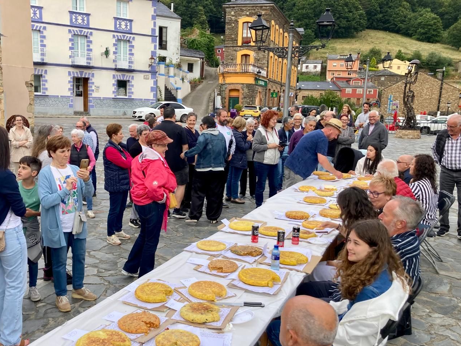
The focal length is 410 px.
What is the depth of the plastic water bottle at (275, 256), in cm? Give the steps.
Edge pixels: (275, 244), (274, 270)
Actual size ≈ 23.7 cm
Size in the image = √((275 − 274)² + (270 − 244)²) = 26 px
Depth = focal length × actual size ÷ size in the image = 410 × 23.7 ÷ 26 = 373.7 cm
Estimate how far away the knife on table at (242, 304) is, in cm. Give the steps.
Edge pixels: (213, 302), (264, 304)
Actual size ≈ 39.2 cm
Size in the image = √((264 − 213)² + (304 − 302)²) = 51 px
Depth = focal length × actual size ÷ size in the image = 410 × 39.2 ÷ 51 = 315.1 cm
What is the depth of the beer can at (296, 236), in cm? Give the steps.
Edge pixels: (296, 225), (295, 244)
Actual size ≈ 21.3 cm
Size in the image = √((296 − 295)² + (244 − 225)²) = 19 px
Depth = focal length × actual size ÷ size in the image = 410 × 21.3 ÷ 19 = 459.6 cm
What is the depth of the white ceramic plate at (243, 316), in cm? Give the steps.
Edge pixels: (231, 319), (254, 314)
Actual size ≈ 16.3 cm
Size in the image = √((254 − 231)² + (319 − 314)²) = 24 px
Depth = focal length × actual size ÷ size in the image = 410 × 16.3 ÷ 24 = 278.5 cm
